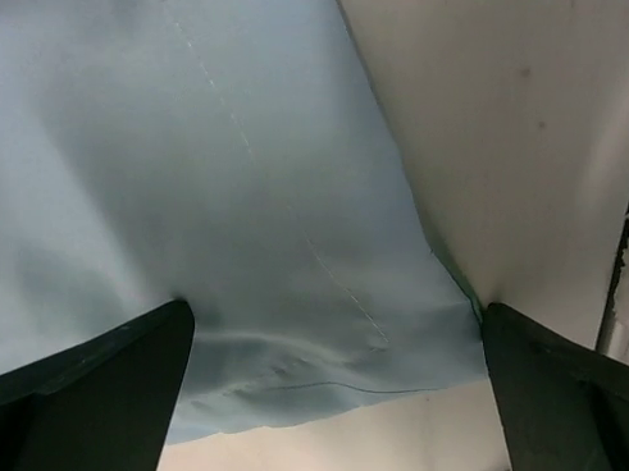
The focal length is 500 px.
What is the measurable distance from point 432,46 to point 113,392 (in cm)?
9.6

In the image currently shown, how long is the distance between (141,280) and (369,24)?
96mm

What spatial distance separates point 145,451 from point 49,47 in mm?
91

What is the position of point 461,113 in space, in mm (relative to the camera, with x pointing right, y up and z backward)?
(32, 27, -107)

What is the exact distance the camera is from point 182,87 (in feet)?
0.361

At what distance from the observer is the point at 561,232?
126 mm

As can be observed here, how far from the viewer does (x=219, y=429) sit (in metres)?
0.190

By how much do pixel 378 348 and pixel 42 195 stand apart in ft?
0.338

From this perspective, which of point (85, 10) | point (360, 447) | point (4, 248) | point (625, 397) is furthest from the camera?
point (360, 447)

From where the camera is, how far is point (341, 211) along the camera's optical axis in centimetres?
12.8

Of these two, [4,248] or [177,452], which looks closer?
[4,248]

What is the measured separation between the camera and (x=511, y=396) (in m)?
0.121

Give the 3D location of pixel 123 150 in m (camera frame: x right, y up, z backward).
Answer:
(-0.045, 0.020, -0.122)

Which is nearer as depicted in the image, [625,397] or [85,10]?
[625,397]

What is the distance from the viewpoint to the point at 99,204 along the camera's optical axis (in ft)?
0.435

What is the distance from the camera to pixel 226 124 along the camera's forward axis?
0.377 feet

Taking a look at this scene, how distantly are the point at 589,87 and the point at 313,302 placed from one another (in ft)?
0.295

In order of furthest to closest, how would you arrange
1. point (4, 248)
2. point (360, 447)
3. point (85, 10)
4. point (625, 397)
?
1. point (360, 447)
2. point (4, 248)
3. point (85, 10)
4. point (625, 397)

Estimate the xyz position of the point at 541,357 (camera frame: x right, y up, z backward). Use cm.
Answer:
(4.8, -2.6, -10.1)

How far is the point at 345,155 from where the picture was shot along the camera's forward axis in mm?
117

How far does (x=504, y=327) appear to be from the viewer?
12.7 cm

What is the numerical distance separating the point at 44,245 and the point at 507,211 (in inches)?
4.94
